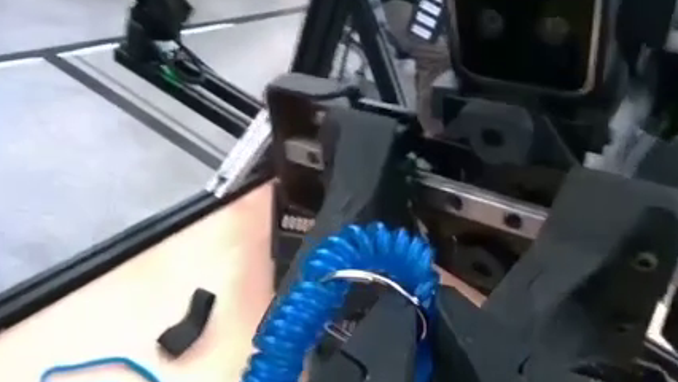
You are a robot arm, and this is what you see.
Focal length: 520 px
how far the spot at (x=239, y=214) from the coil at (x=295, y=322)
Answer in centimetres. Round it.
approximately 45 cm
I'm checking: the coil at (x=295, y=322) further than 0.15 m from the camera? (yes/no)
no
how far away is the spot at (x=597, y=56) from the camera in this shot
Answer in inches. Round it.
approximately 6 in
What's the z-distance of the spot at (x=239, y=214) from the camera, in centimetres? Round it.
approximately 55 cm
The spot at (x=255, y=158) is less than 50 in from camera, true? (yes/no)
yes
